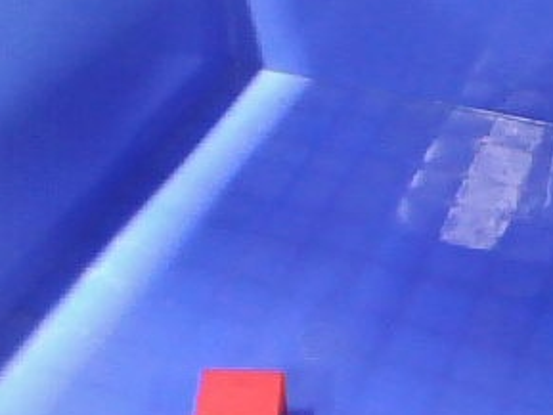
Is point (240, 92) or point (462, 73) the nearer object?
point (462, 73)

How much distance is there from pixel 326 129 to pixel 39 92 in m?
0.195

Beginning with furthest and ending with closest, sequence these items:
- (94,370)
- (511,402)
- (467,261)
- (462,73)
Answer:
(462,73)
(467,261)
(94,370)
(511,402)

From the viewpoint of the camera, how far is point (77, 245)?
1.717ft

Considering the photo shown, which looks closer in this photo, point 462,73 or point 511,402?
point 511,402

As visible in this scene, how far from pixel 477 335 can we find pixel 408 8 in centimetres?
22.2

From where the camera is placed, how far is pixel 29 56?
0.462 m

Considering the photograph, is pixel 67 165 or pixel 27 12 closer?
pixel 27 12

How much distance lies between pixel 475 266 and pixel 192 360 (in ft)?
0.513

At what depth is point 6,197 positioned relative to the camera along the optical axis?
469 millimetres

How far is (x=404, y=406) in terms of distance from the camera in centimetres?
42.9

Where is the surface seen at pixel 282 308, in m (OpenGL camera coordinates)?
(0.003, -0.052, -0.482)

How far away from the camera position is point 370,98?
624 millimetres

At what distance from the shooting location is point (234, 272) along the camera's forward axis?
1.653ft

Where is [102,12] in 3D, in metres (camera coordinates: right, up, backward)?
(-0.091, 0.103, -0.509)

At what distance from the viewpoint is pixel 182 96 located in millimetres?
608

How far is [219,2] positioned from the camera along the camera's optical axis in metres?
0.623

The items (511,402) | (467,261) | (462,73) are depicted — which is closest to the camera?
(511,402)

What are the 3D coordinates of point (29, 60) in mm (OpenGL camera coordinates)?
(-118, 70, -463)

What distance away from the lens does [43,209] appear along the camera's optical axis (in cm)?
49.8

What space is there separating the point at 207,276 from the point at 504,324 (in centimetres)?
15.5

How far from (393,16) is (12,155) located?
0.830 ft

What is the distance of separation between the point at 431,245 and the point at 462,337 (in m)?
0.068
